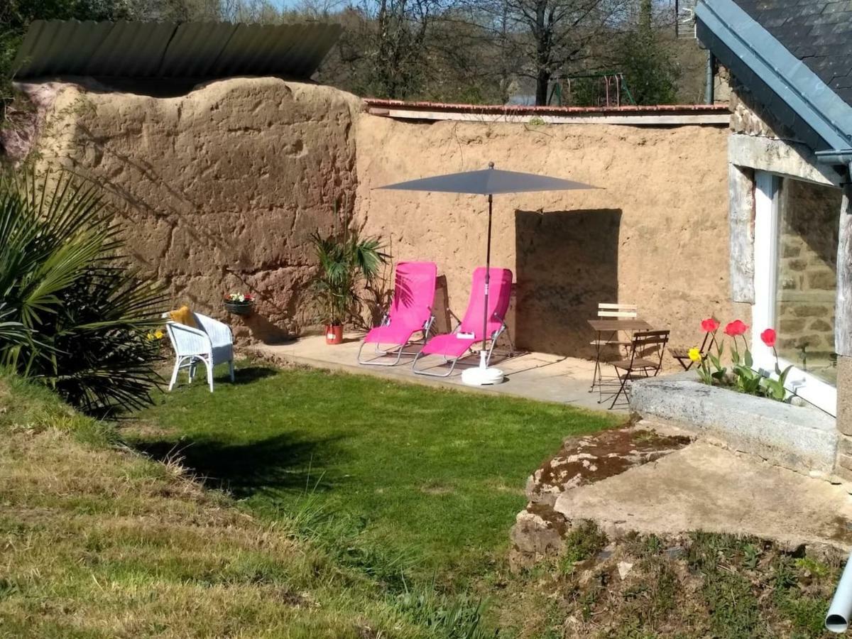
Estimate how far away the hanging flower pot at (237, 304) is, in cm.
1198.4
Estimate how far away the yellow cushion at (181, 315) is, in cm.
1053.1
